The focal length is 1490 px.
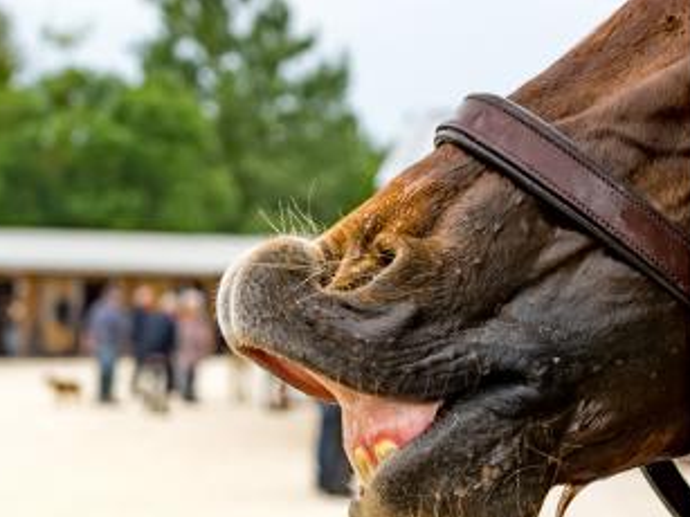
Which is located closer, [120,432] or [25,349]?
[120,432]

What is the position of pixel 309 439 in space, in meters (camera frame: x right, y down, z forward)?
(-0.39, 1.97, 16.19)

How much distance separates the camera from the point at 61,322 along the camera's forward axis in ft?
129

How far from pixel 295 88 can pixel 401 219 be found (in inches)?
2134

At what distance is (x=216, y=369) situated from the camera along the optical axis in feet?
113

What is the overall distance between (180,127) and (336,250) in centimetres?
4635

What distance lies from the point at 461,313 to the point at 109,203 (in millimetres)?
46341

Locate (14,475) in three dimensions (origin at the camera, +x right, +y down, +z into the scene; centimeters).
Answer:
(-285, 188, 1288)

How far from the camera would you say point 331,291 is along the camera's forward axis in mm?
1226

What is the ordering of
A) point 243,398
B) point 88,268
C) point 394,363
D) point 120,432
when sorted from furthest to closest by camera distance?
point 88,268 > point 243,398 > point 120,432 > point 394,363

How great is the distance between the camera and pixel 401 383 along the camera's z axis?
1209mm

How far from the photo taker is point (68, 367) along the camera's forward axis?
110ft

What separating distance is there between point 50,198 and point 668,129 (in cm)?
4745

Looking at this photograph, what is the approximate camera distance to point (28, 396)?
23.7 metres

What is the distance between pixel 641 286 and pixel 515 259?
11 centimetres

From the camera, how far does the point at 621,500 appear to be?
36.8 feet

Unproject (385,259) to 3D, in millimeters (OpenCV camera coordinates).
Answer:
(34, 1, 1255)

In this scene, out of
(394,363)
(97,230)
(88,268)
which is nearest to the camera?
(394,363)

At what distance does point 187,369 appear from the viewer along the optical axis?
73.2ft

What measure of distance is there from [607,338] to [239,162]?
5244cm

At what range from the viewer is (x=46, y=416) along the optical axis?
64.3 ft

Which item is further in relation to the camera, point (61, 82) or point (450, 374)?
point (61, 82)

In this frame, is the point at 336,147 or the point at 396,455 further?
the point at 336,147
